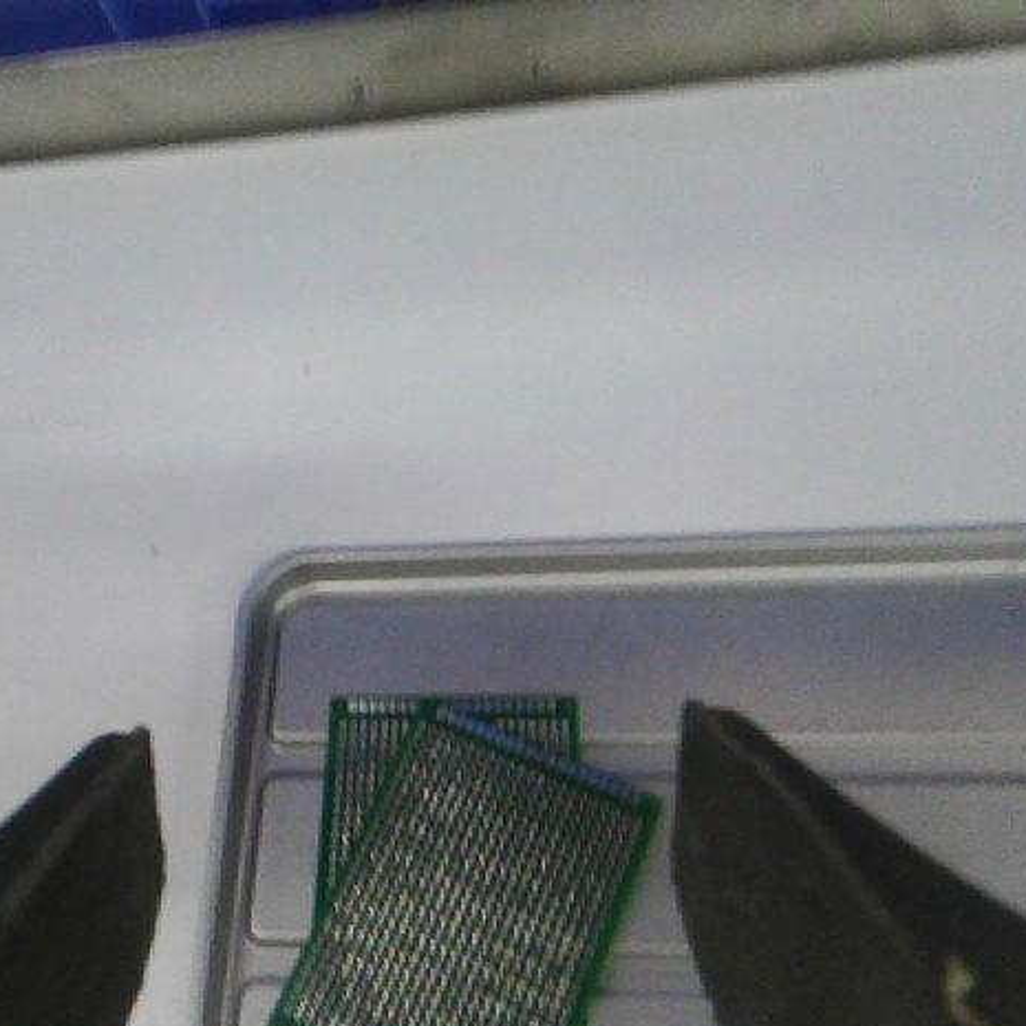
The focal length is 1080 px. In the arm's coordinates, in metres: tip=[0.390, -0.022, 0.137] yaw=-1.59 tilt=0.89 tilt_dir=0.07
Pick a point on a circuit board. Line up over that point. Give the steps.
Circuit board: pixel (464, 914)
Going straight down, the gripper lands at: (494, 973)
Offset right in the image ≈ -0.006 m
Offset up in the image ≈ 0.012 m
Image right, in the arm's axes = (cos(yaw), sin(yaw)) = (cos(-1.59), sin(-1.59)) = (-0.019, -1.000)
Image up, in the arm's axes = (-sin(yaw), cos(yaw)) = (1.000, -0.019)
Move = offset right × image right + offset up × image up = -0.006 × (-0.019, -1.000) + 0.012 × (1.000, -0.019) = (0.012, 0.006) m
Goal = tip + move = (0.390, -0.022) + (0.012, 0.006) = (0.402, -0.016) m
Length of the move = √(0.012² + 0.006²) = 0.013 m
Lined up already (within 0.02 m)? 0.013 < 0.02, so yes
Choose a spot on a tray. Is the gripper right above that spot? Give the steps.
Tray: pixel (579, 570)
Going straight down, the gripper lands at: (494, 973)
Offset right in the image ≈ 0.026 m
Offset up in the image ≈ 0.093 m
Image right, in the arm's axes = (cos(yaw), sin(yaw)) = (cos(-1.59), sin(-1.59)) = (-0.019, -1.000)
Image up, in the arm's axes = (-sin(yaw), cos(yaw)) = (1.000, -0.019)
Move = offset right × image right + offset up × image up = 0.026 × (-0.019, -1.000) + 0.093 × (1.000, -0.019) = (0.093, -0.028) m
Goal = tip + move = (0.390, -0.022) + (0.093, -0.028) = (0.483, -0.050) m
Length of the move = √(0.093² + (-0.028)²) = 0.097 m
Lined up (within 0.02 m)? 0.097 ≥ 0.02, so no
